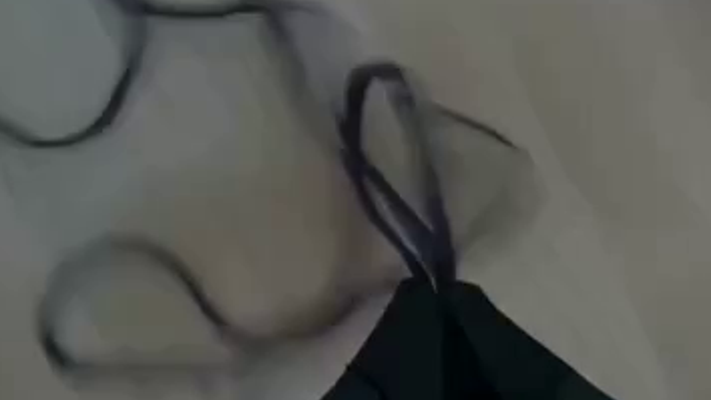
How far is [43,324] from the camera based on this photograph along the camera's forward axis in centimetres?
16.4

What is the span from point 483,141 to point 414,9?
0.038 meters

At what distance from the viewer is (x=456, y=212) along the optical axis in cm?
17.0

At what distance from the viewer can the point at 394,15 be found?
16.4cm

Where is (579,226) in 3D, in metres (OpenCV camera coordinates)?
(0.060, 0.007, 0.173)

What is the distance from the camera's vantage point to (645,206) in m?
0.174

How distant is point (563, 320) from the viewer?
0.575 ft

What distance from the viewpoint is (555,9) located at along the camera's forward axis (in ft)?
0.548

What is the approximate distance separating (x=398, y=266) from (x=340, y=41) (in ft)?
0.195

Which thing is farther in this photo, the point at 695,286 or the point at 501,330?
the point at 695,286

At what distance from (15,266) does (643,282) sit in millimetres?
164

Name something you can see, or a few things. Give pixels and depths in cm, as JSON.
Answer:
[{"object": "table", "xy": [107, 316], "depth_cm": 16.5}]

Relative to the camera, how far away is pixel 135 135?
162mm

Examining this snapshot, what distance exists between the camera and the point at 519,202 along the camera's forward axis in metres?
0.171

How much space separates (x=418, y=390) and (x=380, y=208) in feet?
0.332

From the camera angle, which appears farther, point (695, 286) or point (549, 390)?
point (695, 286)

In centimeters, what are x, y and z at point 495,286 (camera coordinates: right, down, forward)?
(3.7, 2.3, 17.3)
